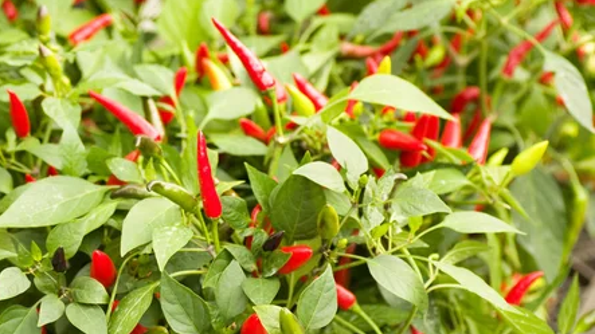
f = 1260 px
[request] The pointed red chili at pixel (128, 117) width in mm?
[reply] 8
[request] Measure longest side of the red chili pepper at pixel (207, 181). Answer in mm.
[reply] 38
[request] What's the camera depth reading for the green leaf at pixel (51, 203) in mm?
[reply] 550
